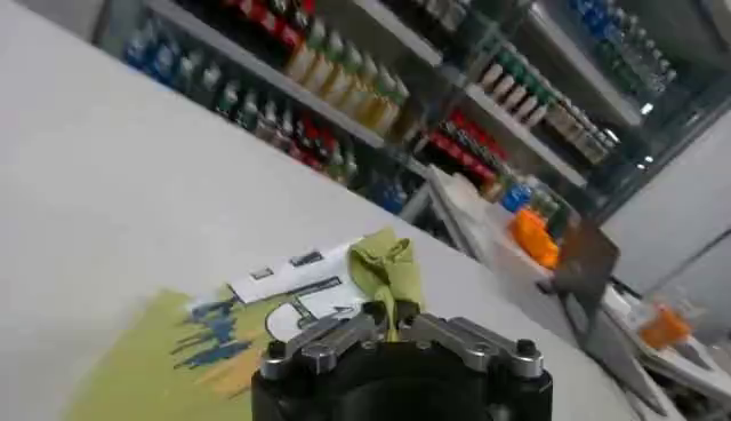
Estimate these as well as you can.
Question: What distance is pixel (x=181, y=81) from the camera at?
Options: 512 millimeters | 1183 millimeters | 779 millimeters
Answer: 1183 millimeters

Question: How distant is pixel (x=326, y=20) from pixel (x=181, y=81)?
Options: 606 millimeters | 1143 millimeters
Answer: 606 millimeters

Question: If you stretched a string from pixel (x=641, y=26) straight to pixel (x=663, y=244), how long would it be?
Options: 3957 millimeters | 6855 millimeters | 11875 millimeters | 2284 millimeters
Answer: 2284 millimeters

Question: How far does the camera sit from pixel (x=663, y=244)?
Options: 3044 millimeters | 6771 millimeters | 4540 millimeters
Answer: 3044 millimeters

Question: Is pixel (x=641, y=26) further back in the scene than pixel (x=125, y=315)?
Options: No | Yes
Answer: Yes

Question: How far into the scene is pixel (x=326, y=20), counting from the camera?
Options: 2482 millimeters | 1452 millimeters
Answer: 1452 millimeters

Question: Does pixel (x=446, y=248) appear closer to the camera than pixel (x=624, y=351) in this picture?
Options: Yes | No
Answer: Yes

